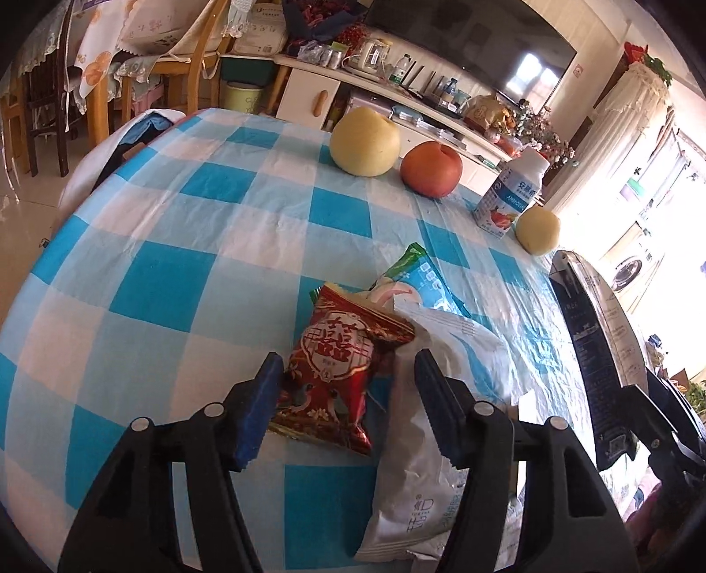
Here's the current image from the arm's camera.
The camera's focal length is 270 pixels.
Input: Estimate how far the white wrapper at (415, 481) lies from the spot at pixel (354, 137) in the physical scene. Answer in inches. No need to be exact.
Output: Approximately 11 in
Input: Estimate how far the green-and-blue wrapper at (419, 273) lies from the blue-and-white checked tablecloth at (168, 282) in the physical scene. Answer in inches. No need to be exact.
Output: Approximately 6 in
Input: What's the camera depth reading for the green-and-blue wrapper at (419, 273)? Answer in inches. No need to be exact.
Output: Approximately 7 in
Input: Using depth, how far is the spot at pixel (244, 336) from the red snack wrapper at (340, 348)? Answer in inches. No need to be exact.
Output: Approximately 2 in
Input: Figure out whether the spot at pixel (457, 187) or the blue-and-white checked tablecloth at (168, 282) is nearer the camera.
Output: The blue-and-white checked tablecloth at (168, 282)
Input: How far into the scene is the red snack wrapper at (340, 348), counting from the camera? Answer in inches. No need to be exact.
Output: Approximately 4 in
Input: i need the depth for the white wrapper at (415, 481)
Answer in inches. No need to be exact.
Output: Approximately 4 in
